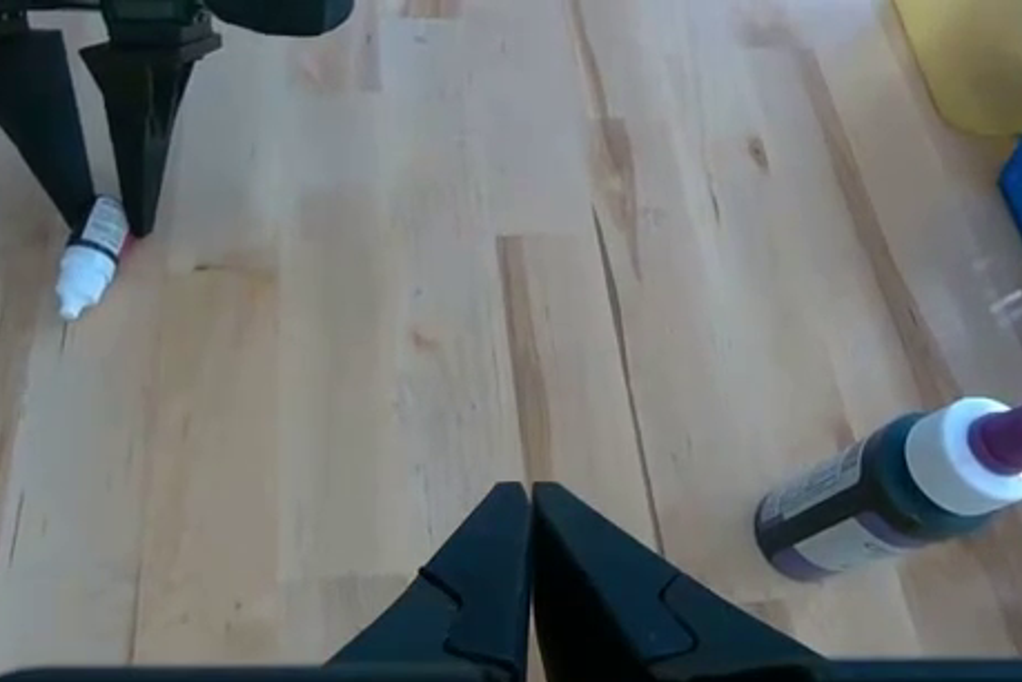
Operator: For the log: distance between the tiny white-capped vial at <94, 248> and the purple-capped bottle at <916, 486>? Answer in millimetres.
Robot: around 280 millimetres
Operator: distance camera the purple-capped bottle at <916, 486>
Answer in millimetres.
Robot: around 185 millimetres
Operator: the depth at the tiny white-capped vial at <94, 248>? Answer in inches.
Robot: around 10.6 inches
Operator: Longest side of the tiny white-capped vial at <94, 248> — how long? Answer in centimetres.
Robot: around 5.0 centimetres
